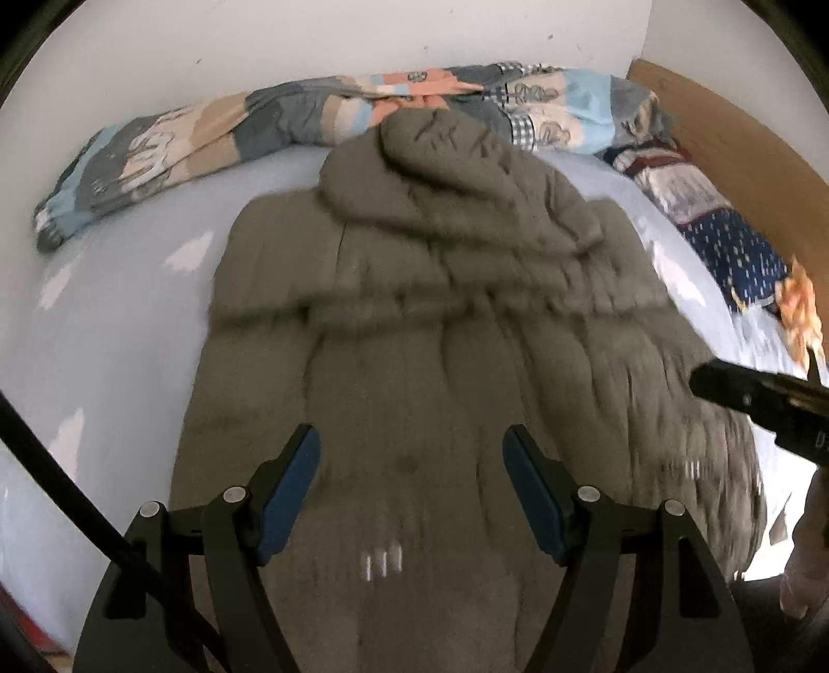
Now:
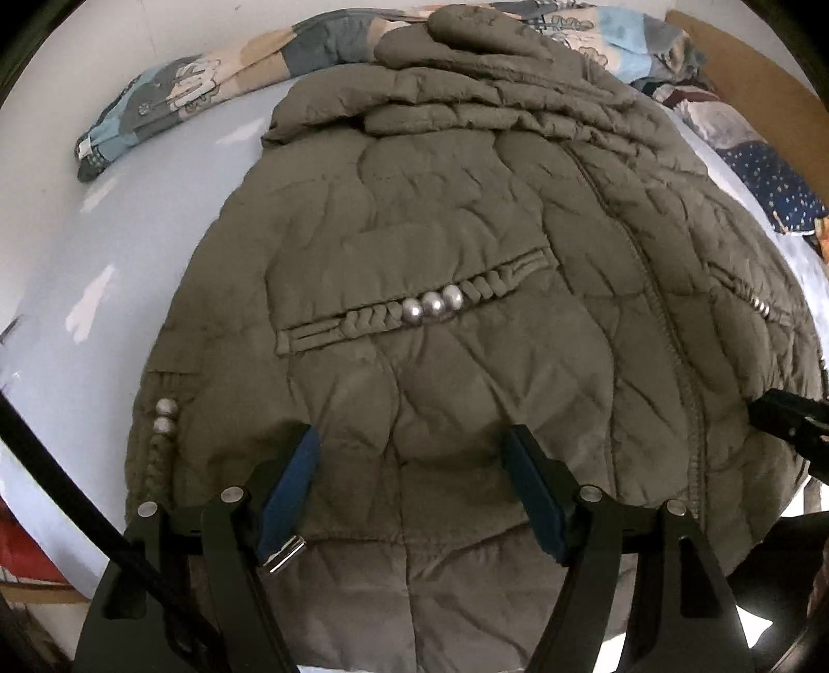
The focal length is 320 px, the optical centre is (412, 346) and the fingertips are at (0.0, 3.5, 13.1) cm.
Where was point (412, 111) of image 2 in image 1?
[356, 307]
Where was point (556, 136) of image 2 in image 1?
[507, 314]
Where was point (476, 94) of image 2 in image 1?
[423, 281]
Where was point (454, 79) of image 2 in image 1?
[401, 262]
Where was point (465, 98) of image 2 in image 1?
[411, 286]
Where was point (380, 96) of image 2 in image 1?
[322, 290]
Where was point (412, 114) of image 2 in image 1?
[356, 312]
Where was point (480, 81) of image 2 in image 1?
[430, 252]
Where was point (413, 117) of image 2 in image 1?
[356, 317]
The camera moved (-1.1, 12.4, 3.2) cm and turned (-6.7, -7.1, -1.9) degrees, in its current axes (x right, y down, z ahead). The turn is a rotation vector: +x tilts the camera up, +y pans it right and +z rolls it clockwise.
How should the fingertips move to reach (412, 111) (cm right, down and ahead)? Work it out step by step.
Match in image 1: (356, 307)
Lens distortion: too large to triangulate
Estimated depth ~ 19.7 cm
Right of the camera ~ 0.0 cm
Down from the camera ~ -18.0 cm
Offset = (right, down, depth) - fingertips = (0.0, -18.0, 19.7) - (0.0, 3.5, 13.1) = (0.0, -21.5, 6.6) cm
Between the fingers? no
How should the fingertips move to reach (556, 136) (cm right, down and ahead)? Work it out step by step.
Match in image 1: (507, 314)
Lens distortion: too large to triangulate
Estimated depth ~ 20.5 cm
Right of the camera ~ 12.1 cm
Down from the camera ~ -17.5 cm
Offset = (right, down, depth) - fingertips = (12.1, -17.5, 20.5) - (0.0, 3.5, 13.1) = (12.1, -21.0, 7.4) cm
Between the fingers? no
